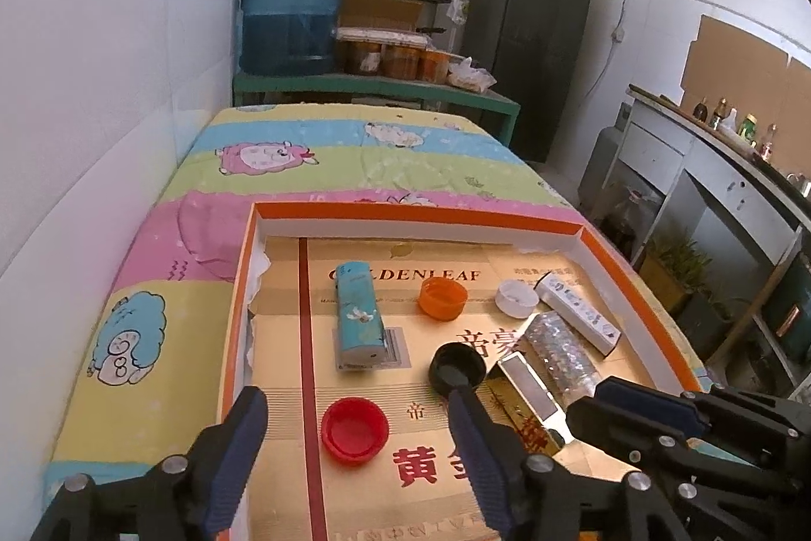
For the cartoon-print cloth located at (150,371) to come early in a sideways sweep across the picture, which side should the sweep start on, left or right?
left
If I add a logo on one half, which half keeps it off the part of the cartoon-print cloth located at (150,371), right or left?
right
